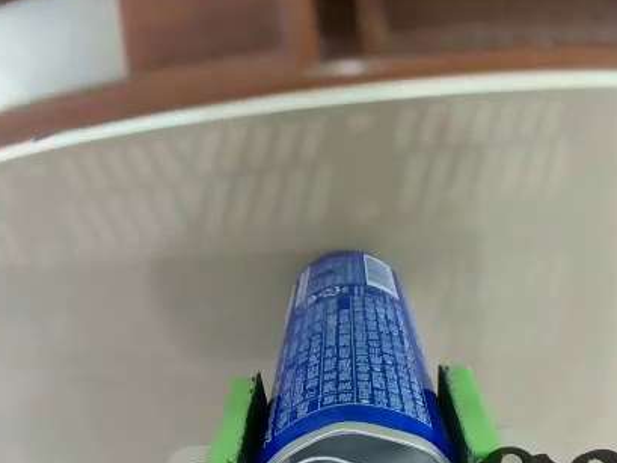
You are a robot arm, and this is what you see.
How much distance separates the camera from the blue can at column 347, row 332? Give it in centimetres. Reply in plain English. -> Seen from the camera, the blue can at column 347, row 332 lies at a depth of 15.1 cm.
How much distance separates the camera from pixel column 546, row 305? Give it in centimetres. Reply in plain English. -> Seen from the camera, pixel column 546, row 305 lies at a depth of 24.9 cm.
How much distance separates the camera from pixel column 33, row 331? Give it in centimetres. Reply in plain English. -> Seen from the camera, pixel column 33, row 331 lies at a depth of 25.5 cm.
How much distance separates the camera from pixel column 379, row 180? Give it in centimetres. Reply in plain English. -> Seen from the camera, pixel column 379, row 180 lies at a depth of 23.5 cm.
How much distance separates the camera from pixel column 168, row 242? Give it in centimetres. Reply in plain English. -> Seen from the camera, pixel column 168, row 242 lies at a depth of 24.2 cm.
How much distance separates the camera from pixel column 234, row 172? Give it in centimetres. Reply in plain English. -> Seen from the camera, pixel column 234, row 172 lies at a depth of 23.4 cm.
